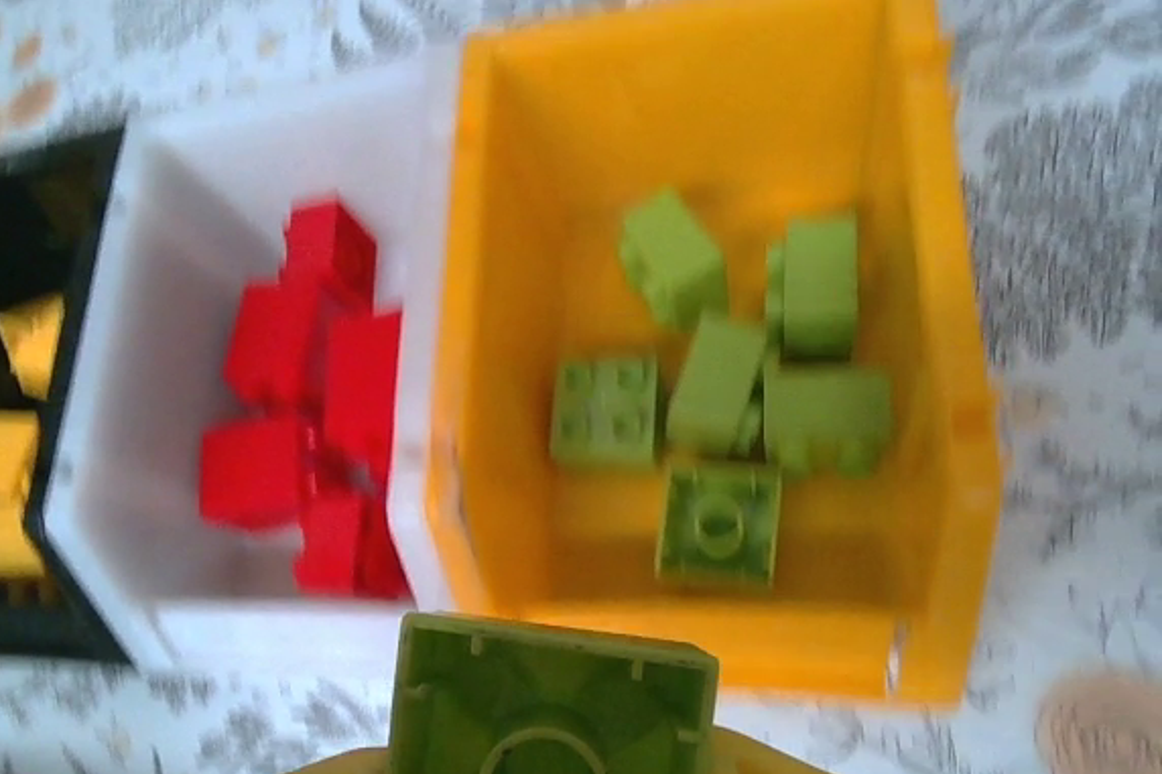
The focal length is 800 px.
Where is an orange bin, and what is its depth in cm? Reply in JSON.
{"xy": [781, 104], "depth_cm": 22.3}
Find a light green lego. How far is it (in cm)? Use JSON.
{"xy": [671, 261], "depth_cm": 23.4}
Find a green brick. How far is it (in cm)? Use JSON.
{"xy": [549, 748], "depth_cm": 7.5}
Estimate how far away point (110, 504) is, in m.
0.237
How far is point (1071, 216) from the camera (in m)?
0.234
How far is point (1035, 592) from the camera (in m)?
0.212
